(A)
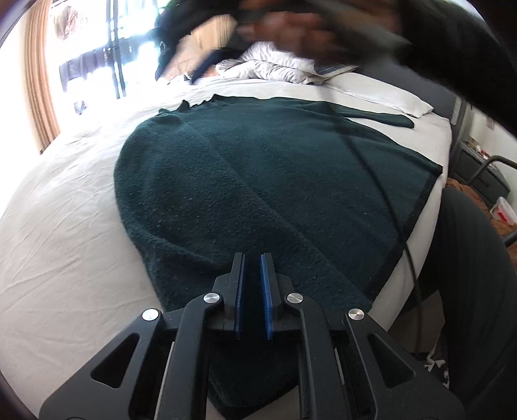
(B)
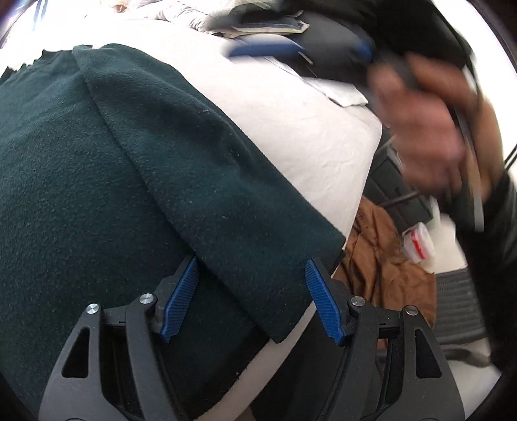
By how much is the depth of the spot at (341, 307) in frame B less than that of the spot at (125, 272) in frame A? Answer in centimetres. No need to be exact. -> 7 cm
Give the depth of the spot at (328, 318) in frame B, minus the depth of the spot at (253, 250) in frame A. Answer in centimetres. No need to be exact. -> -7 cm
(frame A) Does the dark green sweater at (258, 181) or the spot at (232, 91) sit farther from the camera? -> the spot at (232, 91)
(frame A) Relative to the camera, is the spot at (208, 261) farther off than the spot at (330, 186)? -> no
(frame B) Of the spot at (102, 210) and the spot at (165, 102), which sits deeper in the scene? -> the spot at (165, 102)
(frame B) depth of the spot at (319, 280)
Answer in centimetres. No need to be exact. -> 9 cm
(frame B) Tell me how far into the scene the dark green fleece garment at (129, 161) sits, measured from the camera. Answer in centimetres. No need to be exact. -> 12 cm
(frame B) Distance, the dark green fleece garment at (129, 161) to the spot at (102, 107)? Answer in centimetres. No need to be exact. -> 7 cm
